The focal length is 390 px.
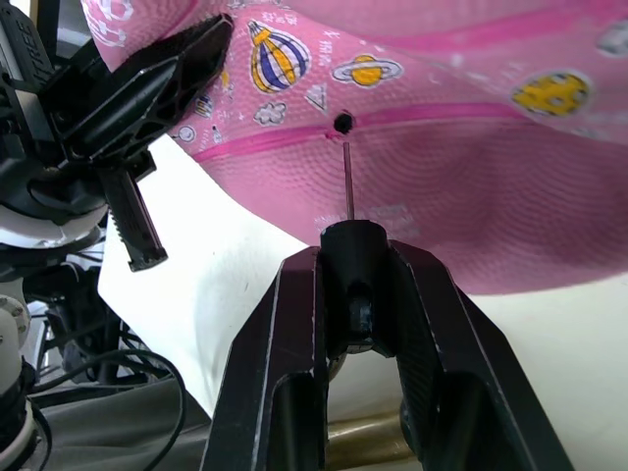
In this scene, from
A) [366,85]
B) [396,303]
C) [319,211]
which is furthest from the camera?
[319,211]

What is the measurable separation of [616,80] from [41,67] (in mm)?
180

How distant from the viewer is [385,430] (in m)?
0.214

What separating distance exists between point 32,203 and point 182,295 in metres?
0.276

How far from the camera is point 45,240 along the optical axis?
6.27 inches

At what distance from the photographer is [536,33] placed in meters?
0.070

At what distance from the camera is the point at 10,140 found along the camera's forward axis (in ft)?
0.414

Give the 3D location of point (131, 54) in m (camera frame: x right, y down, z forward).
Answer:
(-0.059, -0.058, 0.122)

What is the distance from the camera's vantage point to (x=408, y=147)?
0.111 meters

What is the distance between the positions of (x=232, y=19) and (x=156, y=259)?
9.5 cm

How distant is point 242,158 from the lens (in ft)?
0.482

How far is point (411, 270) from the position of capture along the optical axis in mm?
77

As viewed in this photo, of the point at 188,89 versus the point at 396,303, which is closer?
the point at 396,303

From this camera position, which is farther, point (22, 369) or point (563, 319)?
point (22, 369)

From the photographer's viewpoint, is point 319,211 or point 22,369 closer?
point 319,211

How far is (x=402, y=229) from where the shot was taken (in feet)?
0.411

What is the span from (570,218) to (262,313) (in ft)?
0.278

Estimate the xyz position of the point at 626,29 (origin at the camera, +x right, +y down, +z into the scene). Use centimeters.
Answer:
(5.4, -3.5, 6.5)

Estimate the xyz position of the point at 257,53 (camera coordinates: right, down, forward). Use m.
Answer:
(-0.019, -0.059, 0.124)

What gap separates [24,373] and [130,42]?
24.3cm

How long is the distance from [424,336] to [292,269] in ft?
0.098

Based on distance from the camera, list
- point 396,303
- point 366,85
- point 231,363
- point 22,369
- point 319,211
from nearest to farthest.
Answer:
point 231,363, point 396,303, point 366,85, point 319,211, point 22,369

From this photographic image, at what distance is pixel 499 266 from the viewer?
11.7 centimetres
